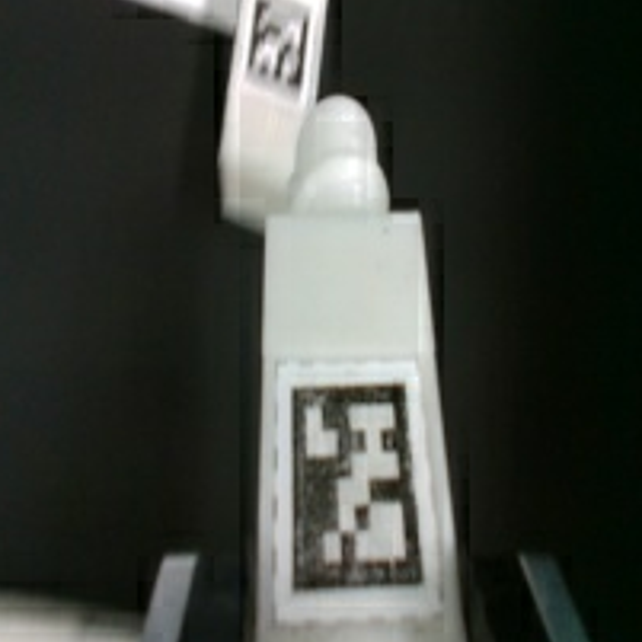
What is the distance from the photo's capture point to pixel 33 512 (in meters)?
0.181

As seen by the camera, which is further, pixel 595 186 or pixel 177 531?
pixel 595 186

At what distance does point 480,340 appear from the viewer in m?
0.217

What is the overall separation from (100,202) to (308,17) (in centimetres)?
9.0

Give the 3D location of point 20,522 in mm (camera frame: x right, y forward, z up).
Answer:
(-106, 179, -40)

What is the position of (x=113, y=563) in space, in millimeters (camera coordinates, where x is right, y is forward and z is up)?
(-75, 183, -49)

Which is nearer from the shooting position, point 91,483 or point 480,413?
point 91,483

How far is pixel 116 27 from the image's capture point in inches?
8.20

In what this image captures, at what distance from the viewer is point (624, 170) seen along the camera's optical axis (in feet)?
0.779

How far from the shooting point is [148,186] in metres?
0.201

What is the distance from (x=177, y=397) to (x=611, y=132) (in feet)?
0.683

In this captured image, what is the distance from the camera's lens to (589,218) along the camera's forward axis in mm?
231

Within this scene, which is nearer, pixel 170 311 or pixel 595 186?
pixel 170 311

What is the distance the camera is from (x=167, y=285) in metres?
0.198

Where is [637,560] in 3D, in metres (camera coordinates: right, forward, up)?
(0.135, 0.216, -0.058)

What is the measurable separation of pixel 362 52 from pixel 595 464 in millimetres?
143

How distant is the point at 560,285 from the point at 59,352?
20.8 centimetres

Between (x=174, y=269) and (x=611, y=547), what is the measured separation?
193mm

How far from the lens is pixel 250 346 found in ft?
0.654

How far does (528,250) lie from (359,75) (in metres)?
0.087

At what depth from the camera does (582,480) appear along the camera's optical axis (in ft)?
0.710
